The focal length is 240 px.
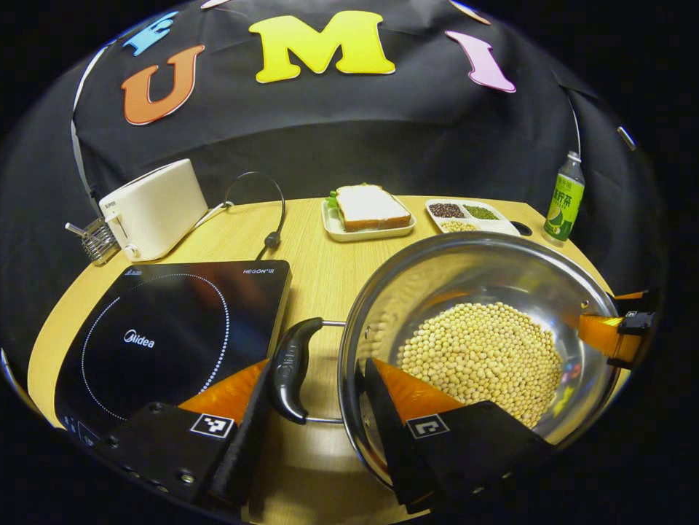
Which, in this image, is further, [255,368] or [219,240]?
[219,240]

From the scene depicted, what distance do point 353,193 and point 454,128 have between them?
367mm

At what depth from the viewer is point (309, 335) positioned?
15.2cm

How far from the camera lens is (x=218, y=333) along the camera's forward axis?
151 mm

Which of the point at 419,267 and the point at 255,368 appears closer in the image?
the point at 255,368

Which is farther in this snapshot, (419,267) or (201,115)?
(201,115)

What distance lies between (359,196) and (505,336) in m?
0.311

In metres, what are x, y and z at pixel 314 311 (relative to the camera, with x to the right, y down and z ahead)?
(-0.035, 0.057, 0.228)

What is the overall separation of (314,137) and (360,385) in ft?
1.794

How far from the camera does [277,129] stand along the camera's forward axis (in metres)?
0.444

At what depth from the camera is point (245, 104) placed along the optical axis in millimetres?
393

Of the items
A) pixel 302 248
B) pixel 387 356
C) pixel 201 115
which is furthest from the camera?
pixel 201 115

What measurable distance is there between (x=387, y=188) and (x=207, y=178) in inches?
18.56

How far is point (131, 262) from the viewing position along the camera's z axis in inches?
11.93

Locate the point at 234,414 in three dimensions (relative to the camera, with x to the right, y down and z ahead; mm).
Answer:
(-49, 77, 72)

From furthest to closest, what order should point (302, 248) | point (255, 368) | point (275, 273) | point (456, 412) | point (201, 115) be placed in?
point (201, 115)
point (302, 248)
point (275, 273)
point (255, 368)
point (456, 412)

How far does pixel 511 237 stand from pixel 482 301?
8.1 cm

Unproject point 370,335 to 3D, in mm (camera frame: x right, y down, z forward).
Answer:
(16, 59, 159)

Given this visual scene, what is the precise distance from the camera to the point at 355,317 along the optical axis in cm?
14.8

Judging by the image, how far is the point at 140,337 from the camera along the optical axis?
0.425ft

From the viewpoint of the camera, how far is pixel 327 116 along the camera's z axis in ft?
1.437

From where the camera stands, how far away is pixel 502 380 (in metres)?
0.143

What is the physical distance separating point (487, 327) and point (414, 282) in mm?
98
